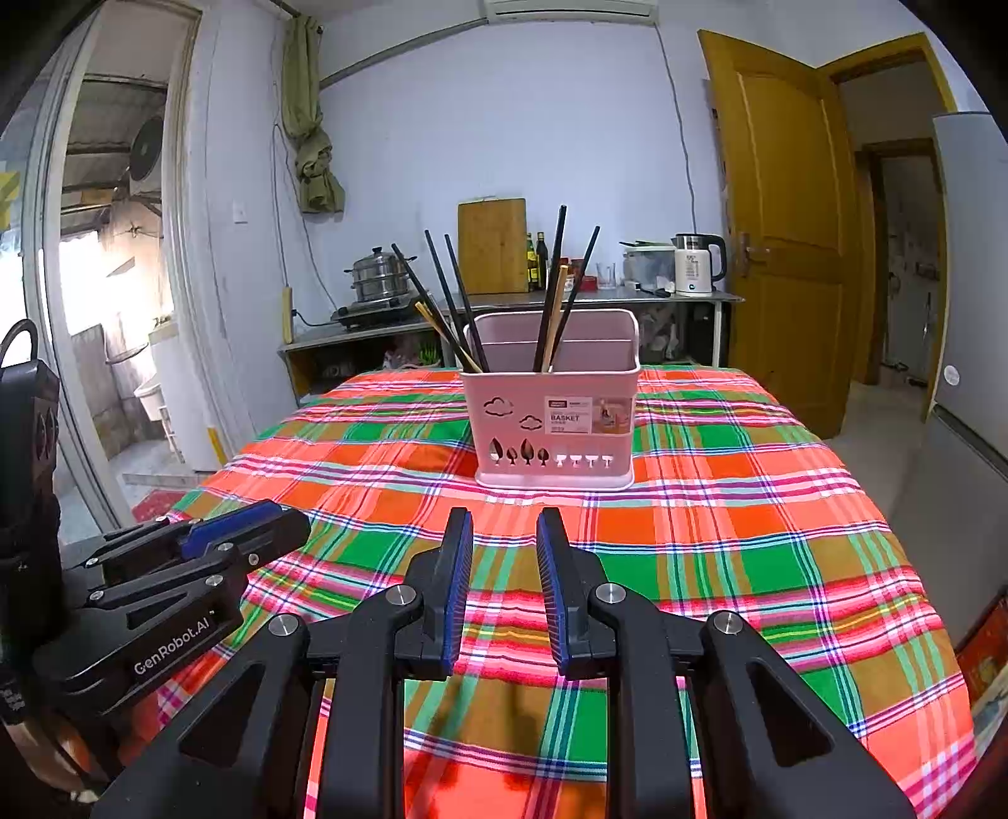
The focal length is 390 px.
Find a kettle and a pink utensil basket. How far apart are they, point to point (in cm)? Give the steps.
Kettle: pixel (694, 280), depth ≈ 123.3 cm
Pink utensil basket: pixel (558, 428), depth ≈ 32.3 cm
Offset in the image plane ≈ 85.0 cm
Depth offset = 123.3 − 32.3 = 91.0 cm
Straight-line distance = √(offset in the image plane² + depth offset²) = √(85.0² + 91.0²) = 124.5 cm
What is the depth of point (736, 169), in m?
1.098
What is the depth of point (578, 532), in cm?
28.7
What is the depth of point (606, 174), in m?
1.481
